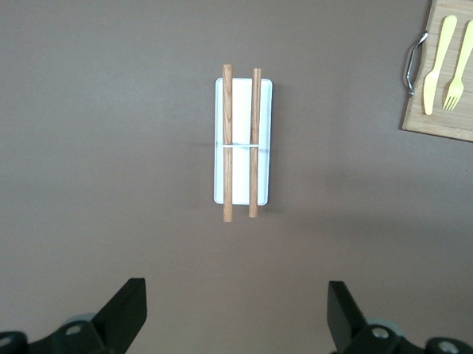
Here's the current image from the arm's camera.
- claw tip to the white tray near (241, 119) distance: 45 cm.
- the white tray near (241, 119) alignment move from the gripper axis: 2 cm left, then 14 cm up.
